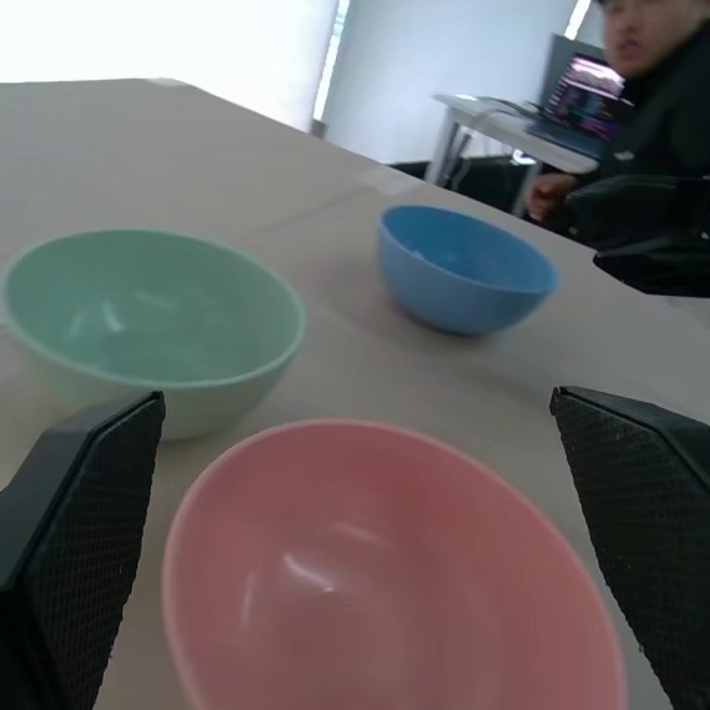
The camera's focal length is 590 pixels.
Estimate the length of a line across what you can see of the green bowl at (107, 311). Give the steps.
True size ≈ 12.5 cm
Opposite edges: (4, 275), (282, 374)
Apparent size = √((282 − 4)² + (374 − 275)²) = 295 px
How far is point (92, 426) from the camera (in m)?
0.08
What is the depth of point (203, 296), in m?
0.32
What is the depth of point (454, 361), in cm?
38.9
